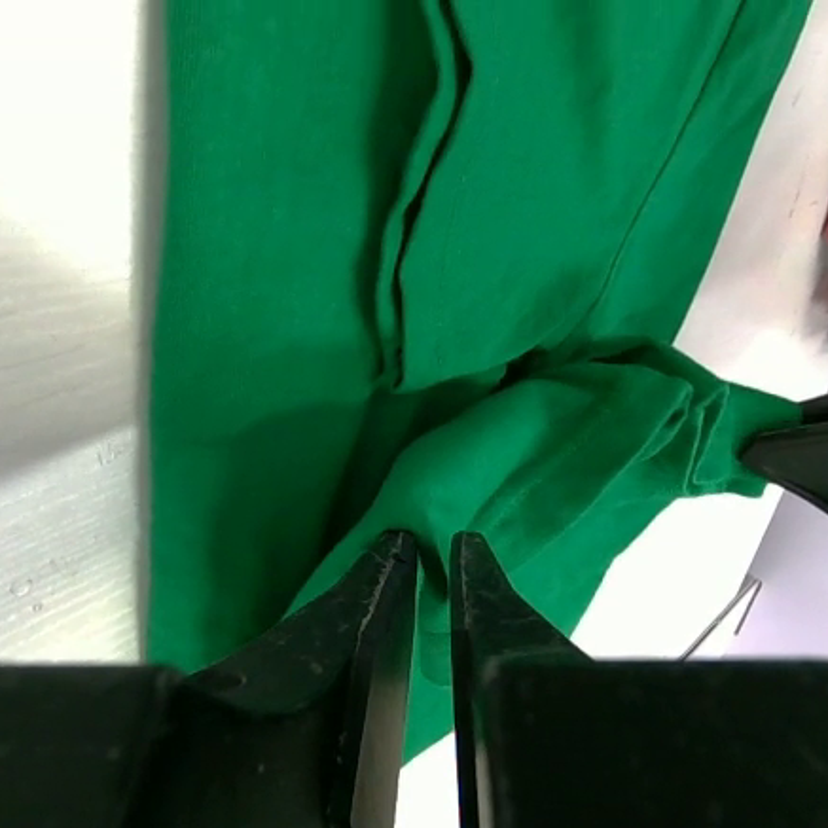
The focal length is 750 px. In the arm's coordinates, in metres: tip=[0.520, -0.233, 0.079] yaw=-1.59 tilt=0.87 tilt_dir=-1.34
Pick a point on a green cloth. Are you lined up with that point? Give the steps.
Green cloth: at (446, 209)
Going straight down, the gripper lands at: (277, 444)
Offset right in the picture: about 0.049 m
Offset up in the picture: about 0.044 m
Picture right, in the arm's axes = (cos(yaw), sin(yaw)) = (cos(-1.59), sin(-1.59)) = (-0.019, -1.000)
Picture up, in the arm's axes = (-sin(yaw), cos(yaw)) = (1.000, -0.019)
Move = offset right * picture right + offset up * picture up = 0.049 * (-0.019, -1.000) + 0.044 * (1.000, -0.019) = (0.043, -0.050) m
New position = tip + move = (0.520, -0.233) + (0.043, -0.050) = (0.563, -0.283) m
Length of the move = sqrt(0.043^2 + (-0.050)^2) = 0.066 m
Lined up (within 0.02 m)? 0.066 >= 0.02, so no
